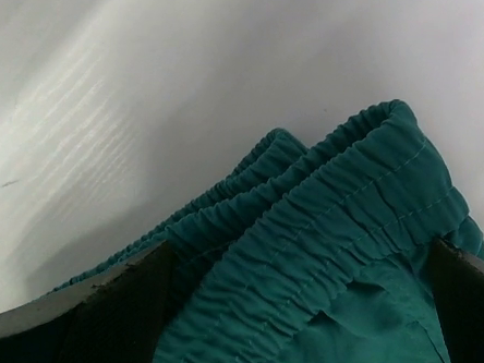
Which way is the elastic waistband at [334, 217], left or right of the gripper jaws?
right
How far must I push the gripper forward so the fingertips line up with the elastic waistband at [334, 217] in cm? Number only.
0.7
